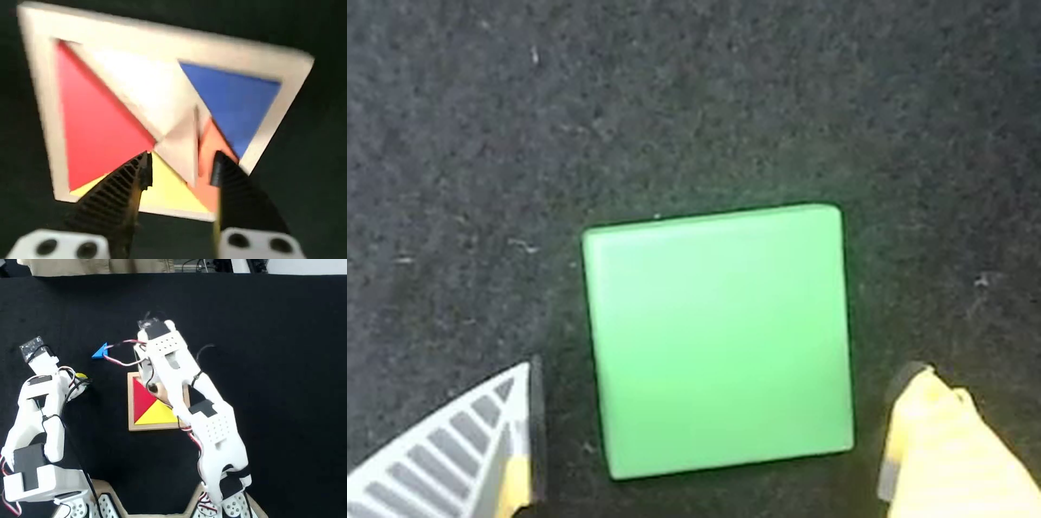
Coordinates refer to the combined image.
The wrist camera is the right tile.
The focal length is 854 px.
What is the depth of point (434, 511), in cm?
9.7
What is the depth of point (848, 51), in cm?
13.4
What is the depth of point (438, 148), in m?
0.13
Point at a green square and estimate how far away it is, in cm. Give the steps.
Position in the image: (719, 339)
Opposite edges: (593, 355), (848, 327)
Size in pixels = √((848 − 593)² + (355 − 327)²) = 257 px
Physical size ≈ 3.8 cm
Distance = focal length × physical size / size in pixels = 854 × 3.8 / 257 = 12.6 cm
